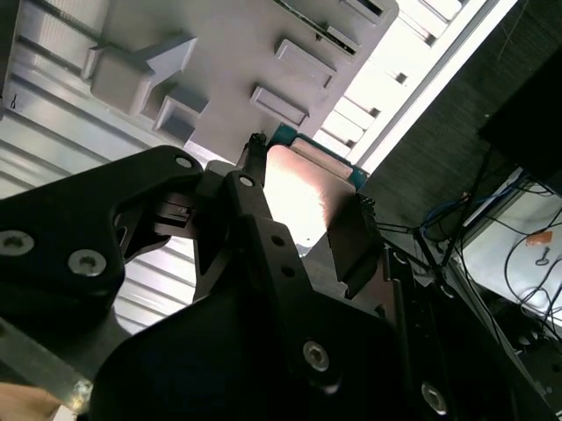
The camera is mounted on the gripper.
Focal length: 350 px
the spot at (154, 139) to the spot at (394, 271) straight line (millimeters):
328
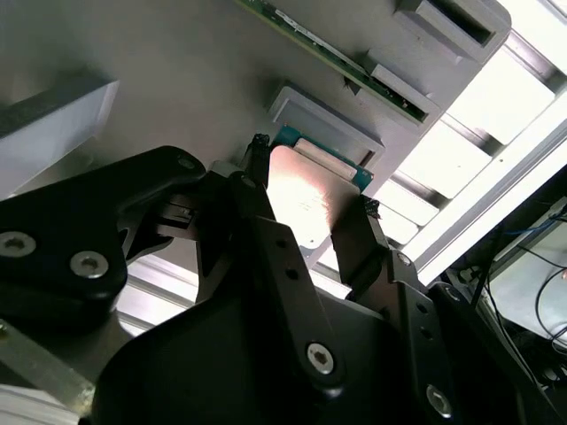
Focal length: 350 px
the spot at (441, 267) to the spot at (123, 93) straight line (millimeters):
214
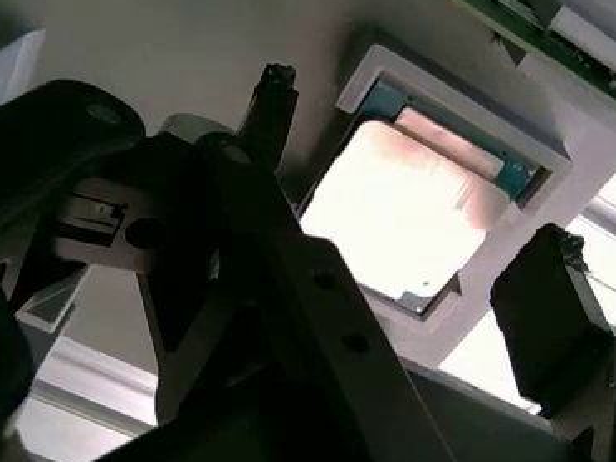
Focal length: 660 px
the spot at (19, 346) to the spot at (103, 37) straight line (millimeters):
113
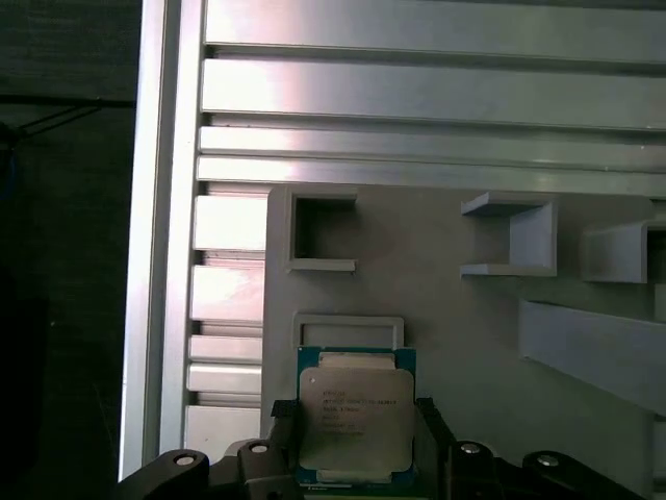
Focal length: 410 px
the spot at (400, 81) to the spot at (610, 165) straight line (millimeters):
131
